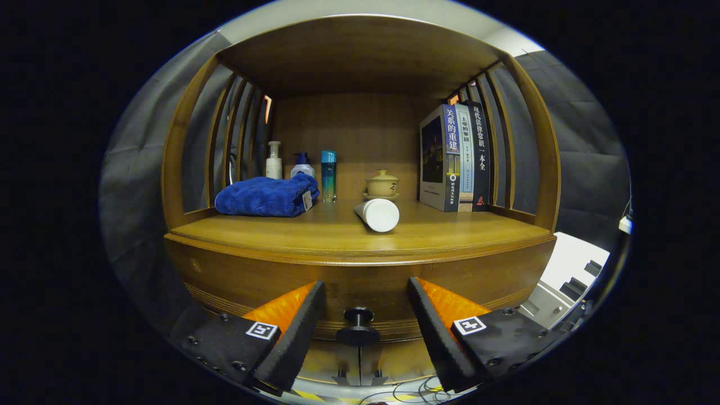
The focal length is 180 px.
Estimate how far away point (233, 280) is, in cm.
15.1
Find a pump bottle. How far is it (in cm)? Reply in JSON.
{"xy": [274, 161], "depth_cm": 46.0}
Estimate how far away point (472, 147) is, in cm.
30.6
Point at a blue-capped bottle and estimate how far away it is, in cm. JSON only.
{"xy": [302, 165], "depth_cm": 46.8}
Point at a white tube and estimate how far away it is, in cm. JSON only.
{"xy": [378, 214], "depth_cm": 20.0}
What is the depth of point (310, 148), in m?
0.508
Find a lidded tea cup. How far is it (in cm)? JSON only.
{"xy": [382, 184], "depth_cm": 44.7}
